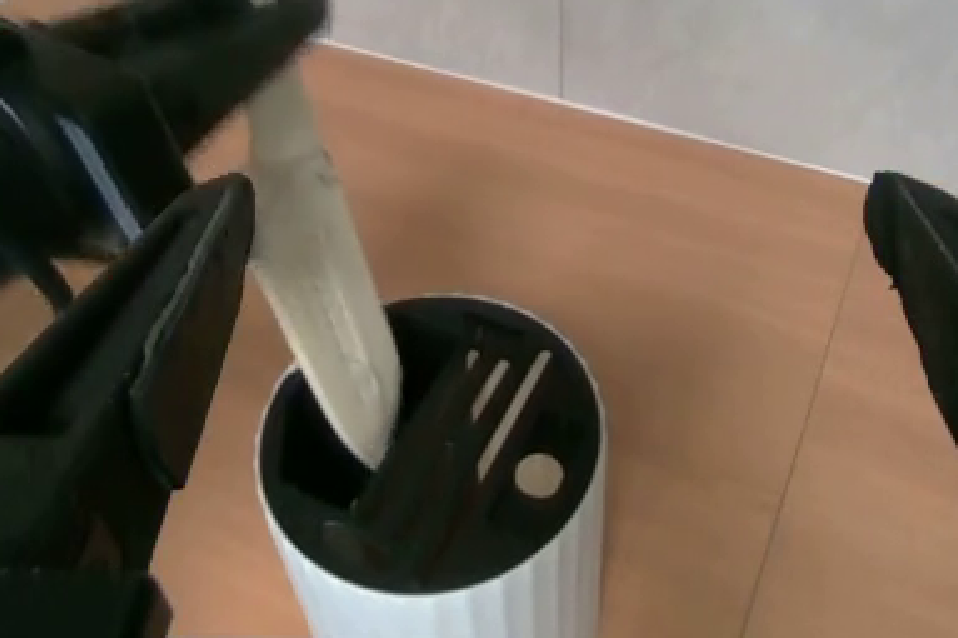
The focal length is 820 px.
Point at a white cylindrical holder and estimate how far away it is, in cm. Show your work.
Location: (438, 549)
Opposite edges: (258, 467), (604, 473)
Apparent size = sqrt((604 - 258)^2 + (473 - 467)^2) = 346 px
Physical size: about 14.3 cm
Depth = focal length * physical size / apparent size = 820 * 14.3 / 346 = 33.9 cm
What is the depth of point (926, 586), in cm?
49.0
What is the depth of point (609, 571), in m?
0.506
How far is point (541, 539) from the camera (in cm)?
31.6
